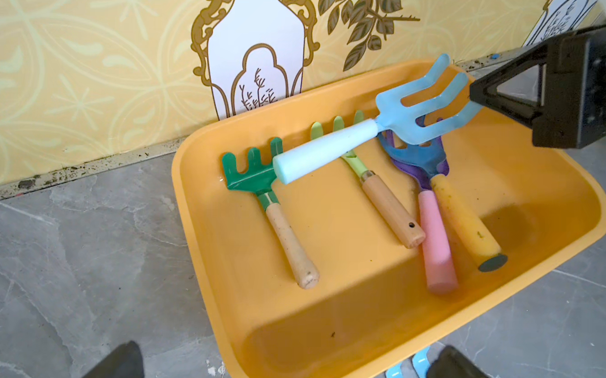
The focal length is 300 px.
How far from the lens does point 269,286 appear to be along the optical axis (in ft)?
0.956

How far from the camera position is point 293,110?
0.338 metres

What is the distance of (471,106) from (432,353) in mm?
208

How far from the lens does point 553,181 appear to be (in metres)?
0.311

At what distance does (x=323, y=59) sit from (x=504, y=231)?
11.36 inches

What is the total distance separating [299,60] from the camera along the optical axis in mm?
403

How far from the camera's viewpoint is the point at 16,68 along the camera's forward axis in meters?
0.272

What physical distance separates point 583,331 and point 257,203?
32.4 cm

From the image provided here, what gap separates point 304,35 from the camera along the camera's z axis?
37.9 centimetres

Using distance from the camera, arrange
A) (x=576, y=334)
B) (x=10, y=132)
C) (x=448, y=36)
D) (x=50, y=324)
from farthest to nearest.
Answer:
(x=448, y=36)
(x=10, y=132)
(x=576, y=334)
(x=50, y=324)

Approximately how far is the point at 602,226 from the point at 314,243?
0.767ft

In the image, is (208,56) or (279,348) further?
(208,56)

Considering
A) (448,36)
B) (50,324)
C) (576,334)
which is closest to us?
(50,324)

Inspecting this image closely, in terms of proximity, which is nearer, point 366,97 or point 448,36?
point 366,97

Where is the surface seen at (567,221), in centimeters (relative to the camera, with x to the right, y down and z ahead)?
(23.9, 2.8, 29.5)

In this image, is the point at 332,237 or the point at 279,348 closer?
the point at 279,348

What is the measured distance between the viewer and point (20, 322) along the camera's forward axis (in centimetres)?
25.5

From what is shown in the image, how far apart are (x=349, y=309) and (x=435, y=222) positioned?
12.0 centimetres

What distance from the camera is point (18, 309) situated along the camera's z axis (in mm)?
261

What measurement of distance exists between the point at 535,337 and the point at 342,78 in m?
0.358

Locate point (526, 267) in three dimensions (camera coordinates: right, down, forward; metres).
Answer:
(0.176, 0.059, 0.255)

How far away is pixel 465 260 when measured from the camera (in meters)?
0.311

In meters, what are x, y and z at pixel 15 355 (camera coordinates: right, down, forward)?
(-0.250, 0.136, 0.242)
